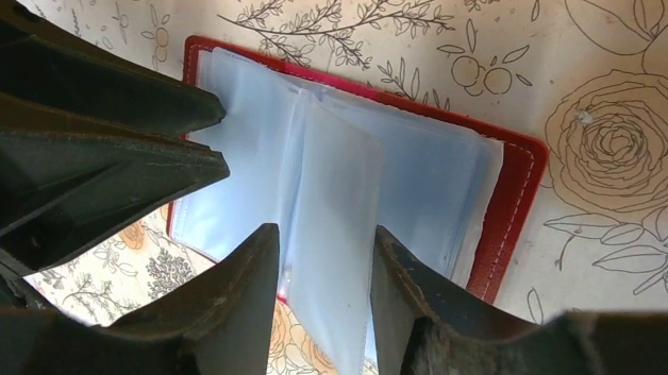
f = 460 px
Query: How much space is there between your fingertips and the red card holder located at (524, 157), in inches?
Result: 2.6 in
